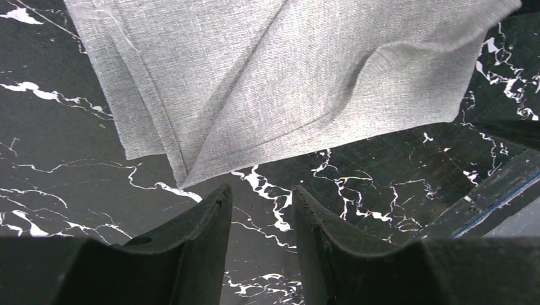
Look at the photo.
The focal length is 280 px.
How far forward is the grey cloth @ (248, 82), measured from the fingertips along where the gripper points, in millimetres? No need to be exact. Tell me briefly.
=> About 56 mm, forward only.
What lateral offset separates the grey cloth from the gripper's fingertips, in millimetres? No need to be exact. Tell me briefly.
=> Roughly 7 mm left.
